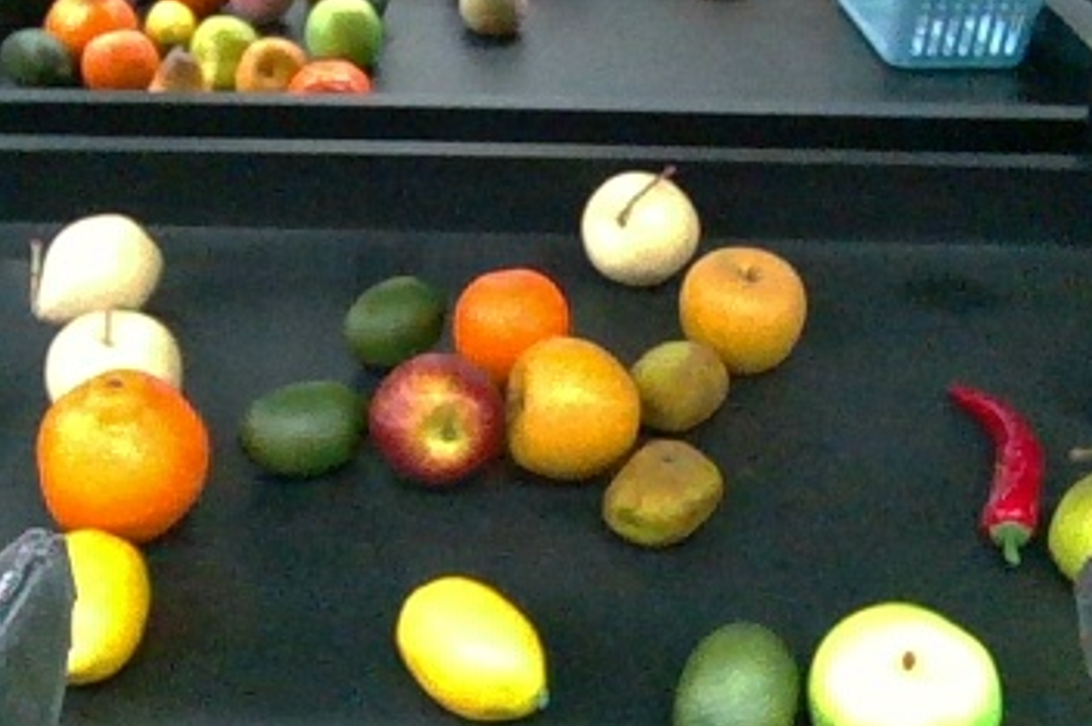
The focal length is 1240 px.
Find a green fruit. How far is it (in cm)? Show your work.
Pixel: (736, 699)
Endpoints: (674, 701), (798, 701)
Size in the image = 798 − 674 = 124 px
Physical size ≈ 5.8 cm
Distance = focal length × physical size / size in the image = 1240 × 5.8 / 124 = 58.0 cm
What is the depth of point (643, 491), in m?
0.710
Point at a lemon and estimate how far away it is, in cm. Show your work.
Pixel: (473, 653)
Endpoints: (412, 592), (535, 715)
Size in the image = √((535 − 412)² + (715 − 592)²) = 174 px
Physical size ≈ 8.8 cm
Distance = focal length × physical size / size in the image = 1240 × 8.8 / 174 = 62.7 cm
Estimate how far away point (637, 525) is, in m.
0.707
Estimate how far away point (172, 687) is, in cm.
63.2
